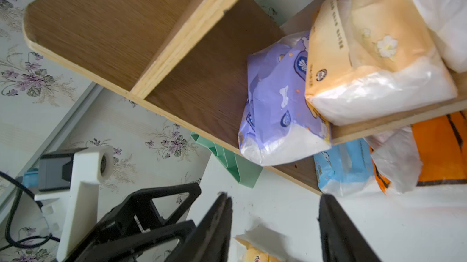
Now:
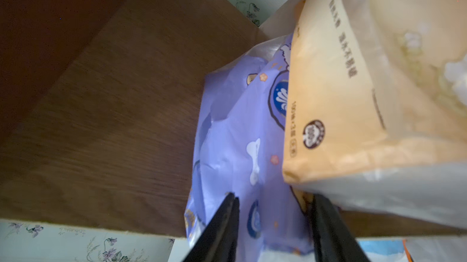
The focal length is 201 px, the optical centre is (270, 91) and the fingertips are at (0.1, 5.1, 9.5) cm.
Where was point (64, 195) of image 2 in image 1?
[183, 106]
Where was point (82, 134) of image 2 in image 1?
[188, 78]
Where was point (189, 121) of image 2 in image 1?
[237, 83]
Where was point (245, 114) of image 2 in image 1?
[279, 74]
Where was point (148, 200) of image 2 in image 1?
[219, 121]
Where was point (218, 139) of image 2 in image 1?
[263, 86]
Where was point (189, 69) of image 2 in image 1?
[236, 51]
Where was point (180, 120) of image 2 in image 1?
[232, 82]
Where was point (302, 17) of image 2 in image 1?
[316, 21]
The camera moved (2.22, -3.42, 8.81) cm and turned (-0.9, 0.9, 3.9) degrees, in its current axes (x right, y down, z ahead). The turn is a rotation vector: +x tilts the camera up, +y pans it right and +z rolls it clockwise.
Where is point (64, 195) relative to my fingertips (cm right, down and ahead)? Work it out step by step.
Same point in image 1: (183, 106)
Lens distortion: small
With the camera's turn undone = (183, 106) rotated by (0.9, -0.9, -3.9) degrees = (180, 109)
Parallax in x = 180 - 64 = 116 px
Pixels from centre = 180 - 270 = -90 px
Depth = (focal length * move right - pixels from centre * move ahead) / parallax = (201 * 2.22 - (-90) * 8.81) / 116 = (446.22 - (-792.9)) / 116 = 1239.12 / 116 = 10.7 cm
Right of the camera ~ -11.0 cm
Down from the camera ~ 5.2 cm
From the fingertips = (right, down, depth) - fingertips = (-11.0, 5.2, 10.7) - (0.1, 5.1, 9.5) = (-11.1, 0.1, 1.2) cm
Between the fingers? no
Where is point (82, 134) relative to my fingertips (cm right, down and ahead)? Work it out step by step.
Same point in image 1: (188, 78)
Lens distortion: small
With the camera's turn undone = (188, 78) rotated by (0.9, -0.9, -3.9) degrees = (183, 80)
Parallax in x = 183 - 82 = 101 px
Pixels from centre = 183 - 270 = -87 px
Depth = (focal length * move right - pixels from centre * move ahead) / parallax = (201 * 2.22 - (-87) * 8.81) / 101 = (446.22 - (-766.47)) / 101 = 1212.69 / 101 = 12.0 cm
Right of the camera ~ -11.3 cm
Down from the camera ~ 2.4 cm
From the fingertips = (right, down, depth) - fingertips = (-11.3, 2.4, 12.0) - (0.1, 5.1, 9.5) = (-11.4, -2.7, 2.5) cm
Between the fingers? no
